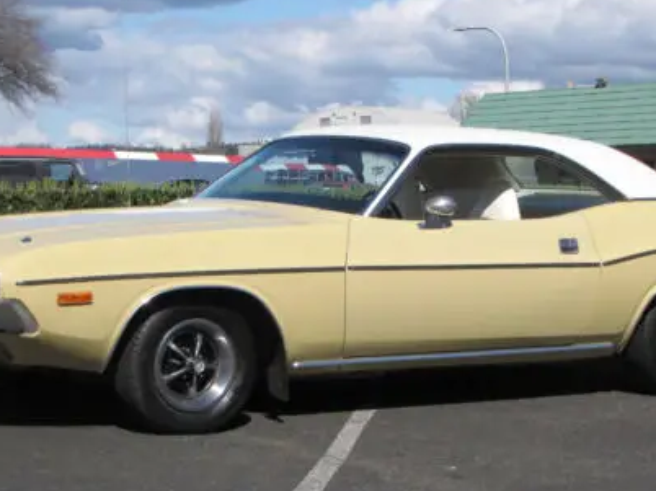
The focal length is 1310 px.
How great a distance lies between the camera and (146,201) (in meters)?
10.5

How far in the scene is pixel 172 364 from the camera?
642cm

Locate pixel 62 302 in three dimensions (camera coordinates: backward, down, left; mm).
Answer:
(-5998, 261, 1211)

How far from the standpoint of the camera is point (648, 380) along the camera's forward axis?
25.3 ft

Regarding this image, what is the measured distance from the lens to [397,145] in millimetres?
7294

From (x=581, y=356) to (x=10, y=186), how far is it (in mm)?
4661

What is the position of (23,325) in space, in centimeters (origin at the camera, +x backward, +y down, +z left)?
(-594, 36, 138)

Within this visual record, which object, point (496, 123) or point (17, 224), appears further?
point (496, 123)

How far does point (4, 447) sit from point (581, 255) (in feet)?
10.7

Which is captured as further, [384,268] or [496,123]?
[496,123]

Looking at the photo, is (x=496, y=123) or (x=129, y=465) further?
(x=496, y=123)

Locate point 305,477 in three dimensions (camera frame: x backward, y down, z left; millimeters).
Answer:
(-5743, 1018, 97)

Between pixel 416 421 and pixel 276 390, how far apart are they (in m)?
0.83

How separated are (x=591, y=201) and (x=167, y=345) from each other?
2.76 m

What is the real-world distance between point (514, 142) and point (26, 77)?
115ft

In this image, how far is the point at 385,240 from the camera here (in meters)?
6.76

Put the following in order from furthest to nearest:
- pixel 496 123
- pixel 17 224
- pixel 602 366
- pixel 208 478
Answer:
pixel 496 123 → pixel 602 366 → pixel 17 224 → pixel 208 478

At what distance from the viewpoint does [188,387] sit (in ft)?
21.3

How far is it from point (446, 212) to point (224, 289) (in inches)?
49.8

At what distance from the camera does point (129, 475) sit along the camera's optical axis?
5.70m

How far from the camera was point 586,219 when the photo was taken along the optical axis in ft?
24.3

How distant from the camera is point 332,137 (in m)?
7.60

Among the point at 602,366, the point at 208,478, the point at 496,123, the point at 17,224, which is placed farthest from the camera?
the point at 496,123
